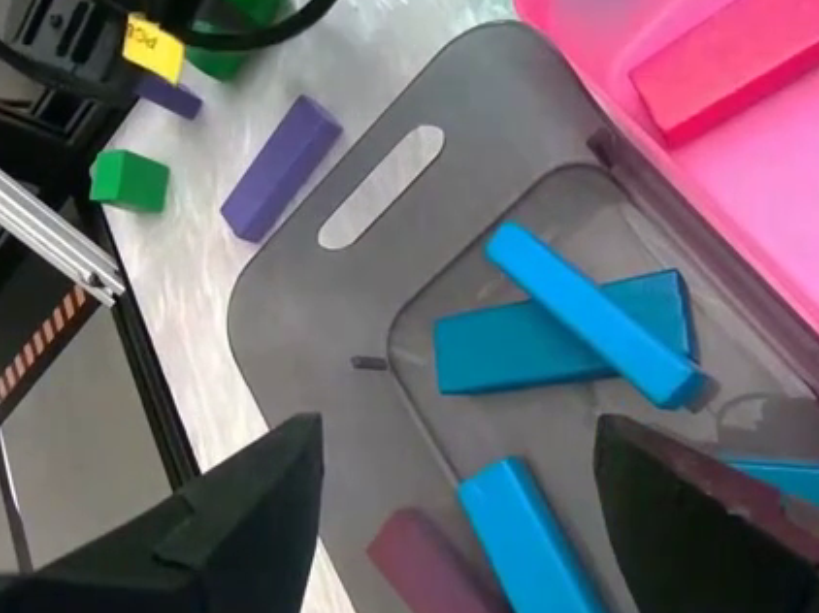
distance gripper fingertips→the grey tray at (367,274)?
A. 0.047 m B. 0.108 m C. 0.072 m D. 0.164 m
D
